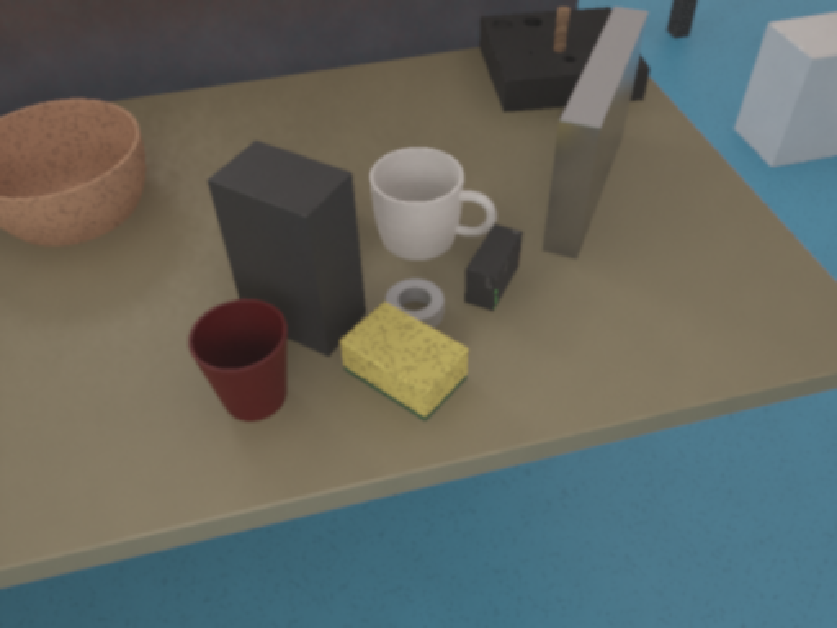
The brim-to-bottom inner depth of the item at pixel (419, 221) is 7.3 centimetres.
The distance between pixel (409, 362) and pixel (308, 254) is 12.4 centimetres.
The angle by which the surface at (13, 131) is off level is 86 deg.
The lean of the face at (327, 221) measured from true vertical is 0 deg.
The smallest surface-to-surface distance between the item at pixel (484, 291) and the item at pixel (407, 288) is 2.2 centimetres.
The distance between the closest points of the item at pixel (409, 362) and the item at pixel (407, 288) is 0.6 centimetres.
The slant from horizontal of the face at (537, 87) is 89 deg.
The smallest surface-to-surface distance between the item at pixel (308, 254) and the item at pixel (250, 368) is 2.8 centimetres.
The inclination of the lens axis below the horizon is 47 deg.
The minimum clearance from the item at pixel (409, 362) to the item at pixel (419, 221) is 9.4 centimetres.
